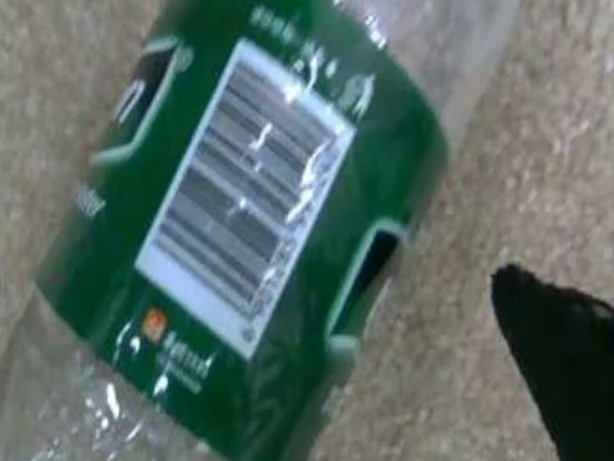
Along the camera's viewing axis, the surface at (351, 419) is 6.4 in out.
Of the surface at (514, 298) and the surface at (219, 93), the camera is closer to the surface at (219, 93).
The photo places the green label seen at (249, 198) at a depth of 3.8 in.
